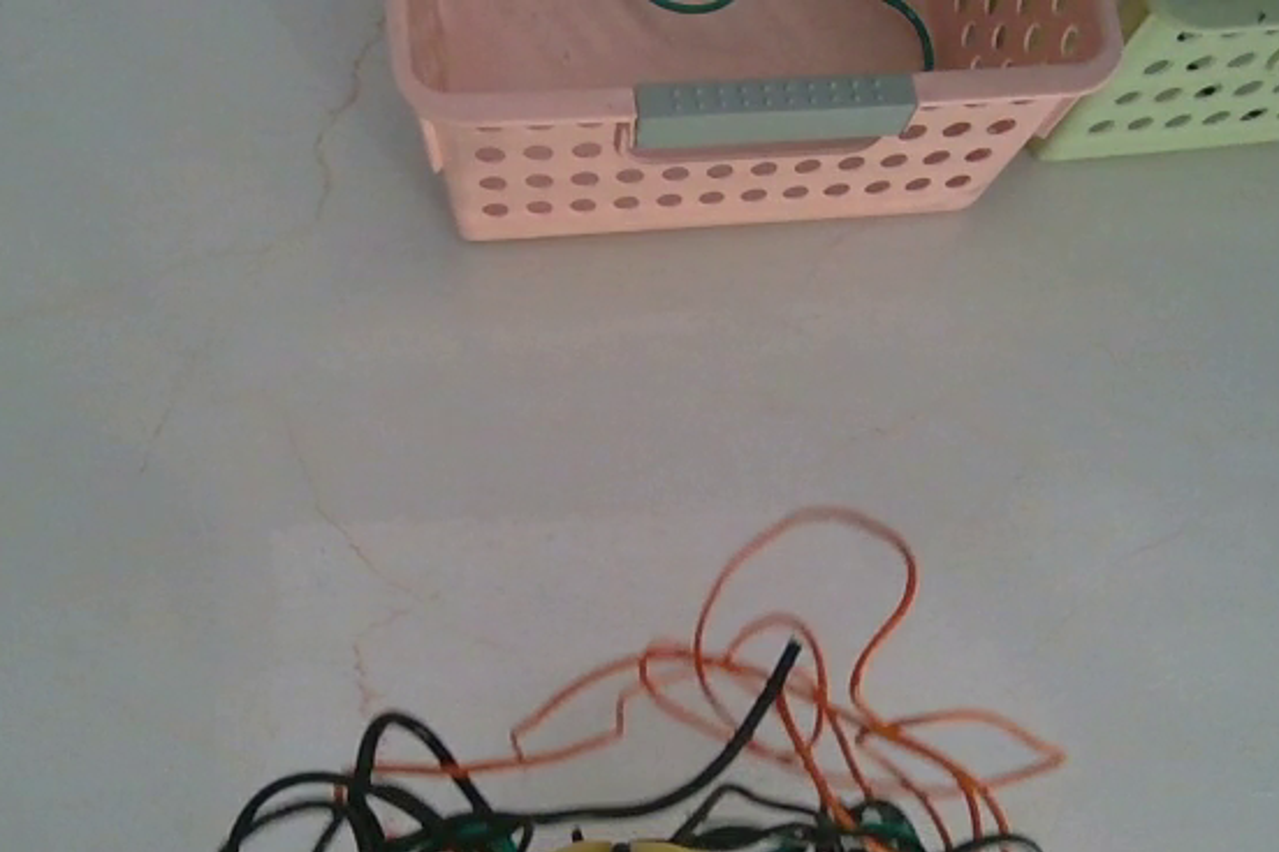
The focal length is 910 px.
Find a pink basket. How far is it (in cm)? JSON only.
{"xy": [513, 163], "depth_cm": 27.3}
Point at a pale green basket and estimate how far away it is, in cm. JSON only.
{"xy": [1219, 70], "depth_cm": 29.2}
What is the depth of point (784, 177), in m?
0.30
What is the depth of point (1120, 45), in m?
0.26
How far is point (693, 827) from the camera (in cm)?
28.5
